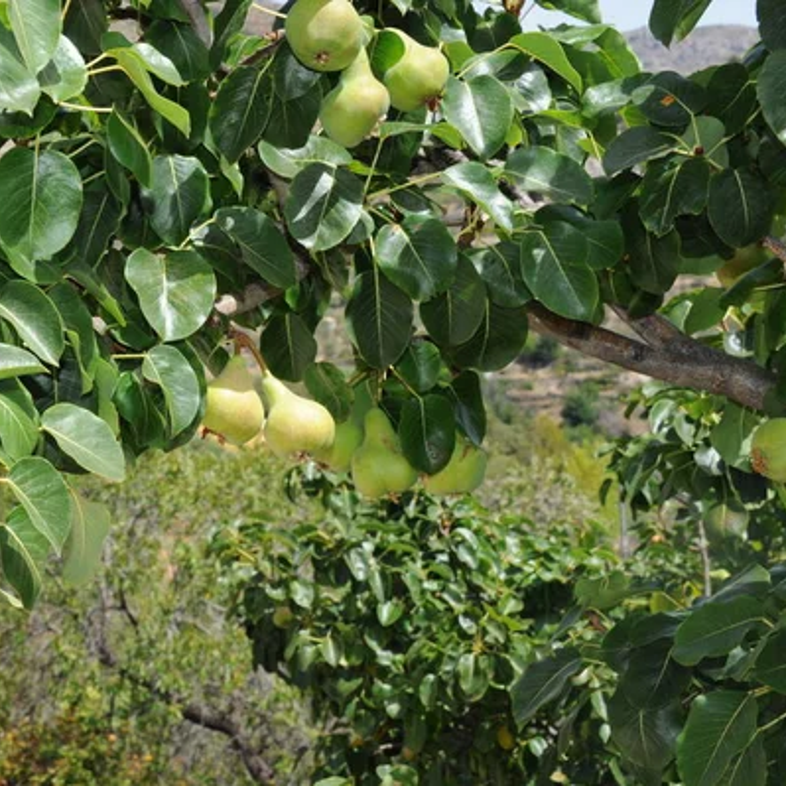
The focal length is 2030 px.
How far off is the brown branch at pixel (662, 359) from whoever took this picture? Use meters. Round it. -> 1.8 m from the camera.
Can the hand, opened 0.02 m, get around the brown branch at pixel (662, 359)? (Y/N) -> N
